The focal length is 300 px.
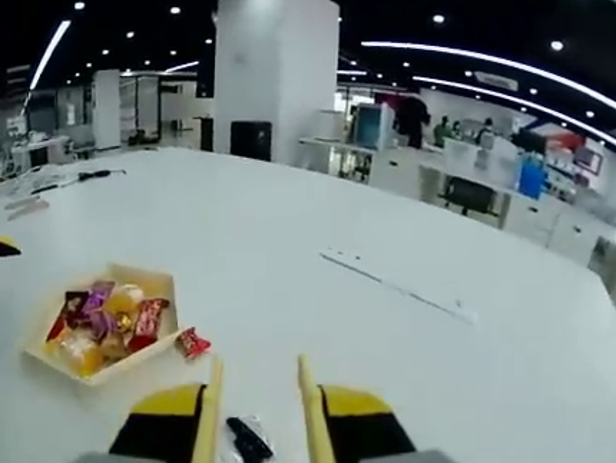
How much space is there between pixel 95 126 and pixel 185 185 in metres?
5.999

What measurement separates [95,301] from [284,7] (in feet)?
10.338

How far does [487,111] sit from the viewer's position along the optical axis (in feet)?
18.515

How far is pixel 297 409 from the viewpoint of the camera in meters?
0.242

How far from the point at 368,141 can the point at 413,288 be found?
2.202 m

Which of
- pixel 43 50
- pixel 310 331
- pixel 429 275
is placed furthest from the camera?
pixel 43 50

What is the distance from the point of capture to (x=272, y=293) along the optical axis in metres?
0.418

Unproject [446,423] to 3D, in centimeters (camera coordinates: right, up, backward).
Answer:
(14.6, -18.3, -23.2)

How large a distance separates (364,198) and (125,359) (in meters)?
0.837

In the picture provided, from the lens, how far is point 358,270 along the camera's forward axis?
1.661 feet

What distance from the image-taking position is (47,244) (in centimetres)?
45.5

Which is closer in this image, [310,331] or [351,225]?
[310,331]

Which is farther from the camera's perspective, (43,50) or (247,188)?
(43,50)

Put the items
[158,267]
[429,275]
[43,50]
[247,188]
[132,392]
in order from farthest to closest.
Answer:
[43,50]
[247,188]
[429,275]
[158,267]
[132,392]

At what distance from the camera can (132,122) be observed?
5.513 m

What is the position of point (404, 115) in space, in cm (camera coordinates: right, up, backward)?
(142.7, 166.8, -397.2)

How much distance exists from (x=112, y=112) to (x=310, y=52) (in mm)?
4739

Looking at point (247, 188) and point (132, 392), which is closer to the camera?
point (132, 392)

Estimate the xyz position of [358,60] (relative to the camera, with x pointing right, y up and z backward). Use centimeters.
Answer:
(112.7, 342.4, -533.4)

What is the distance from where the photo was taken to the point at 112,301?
0.308 meters

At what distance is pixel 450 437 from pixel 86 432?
33.7cm

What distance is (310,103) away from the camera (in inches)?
122.52

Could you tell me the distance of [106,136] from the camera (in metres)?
5.160
